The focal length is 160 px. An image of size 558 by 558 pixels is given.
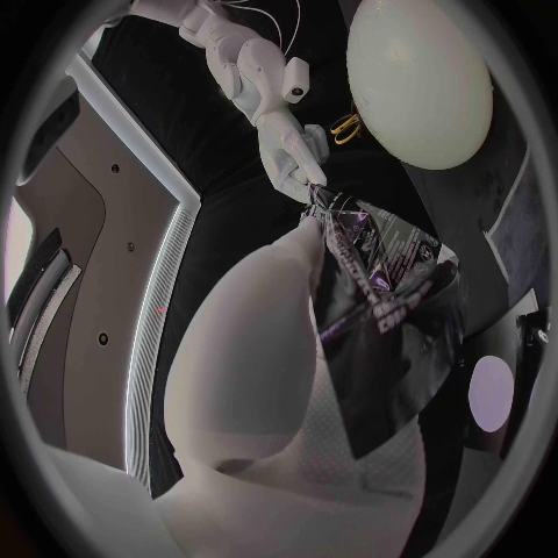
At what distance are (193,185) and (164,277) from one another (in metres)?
0.833

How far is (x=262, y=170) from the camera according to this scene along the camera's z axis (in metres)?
1.138

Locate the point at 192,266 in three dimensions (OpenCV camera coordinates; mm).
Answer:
(-721, -85, 1171)

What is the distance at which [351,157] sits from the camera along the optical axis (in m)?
0.752

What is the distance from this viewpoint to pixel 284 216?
2.776 feet

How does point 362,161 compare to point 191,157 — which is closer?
point 362,161

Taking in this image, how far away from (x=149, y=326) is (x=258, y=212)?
1.149 metres

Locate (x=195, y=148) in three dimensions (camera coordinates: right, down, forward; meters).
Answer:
(-0.764, -0.949, 1.116)

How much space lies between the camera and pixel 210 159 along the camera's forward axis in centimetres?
121.3

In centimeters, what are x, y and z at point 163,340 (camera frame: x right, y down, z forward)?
(-99.6, 41.0, 108.7)

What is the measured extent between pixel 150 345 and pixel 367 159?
185.7 centimetres

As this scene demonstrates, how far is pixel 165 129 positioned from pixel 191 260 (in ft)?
3.322

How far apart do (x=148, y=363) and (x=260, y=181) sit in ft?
4.863

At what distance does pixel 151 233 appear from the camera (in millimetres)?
1079

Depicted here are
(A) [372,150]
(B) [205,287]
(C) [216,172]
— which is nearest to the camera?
(A) [372,150]

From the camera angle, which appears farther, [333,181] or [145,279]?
[145,279]

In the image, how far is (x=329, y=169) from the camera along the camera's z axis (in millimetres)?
801

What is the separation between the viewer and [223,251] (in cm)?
101.3

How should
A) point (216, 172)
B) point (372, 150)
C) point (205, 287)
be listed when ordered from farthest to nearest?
point (216, 172), point (205, 287), point (372, 150)

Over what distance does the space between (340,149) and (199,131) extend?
111.4 cm

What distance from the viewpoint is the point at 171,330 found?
3.477 ft

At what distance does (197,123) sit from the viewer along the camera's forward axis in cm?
93.6
